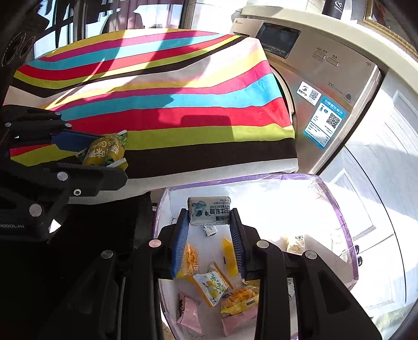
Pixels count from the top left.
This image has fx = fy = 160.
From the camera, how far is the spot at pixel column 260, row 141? 10.1 inches
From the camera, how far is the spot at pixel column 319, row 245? 10.4 inches
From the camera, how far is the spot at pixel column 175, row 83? 14.3 inches
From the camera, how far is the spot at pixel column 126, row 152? 7.4 inches
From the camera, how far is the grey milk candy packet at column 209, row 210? 4.5 inches
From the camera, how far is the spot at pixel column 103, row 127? 8.4 inches
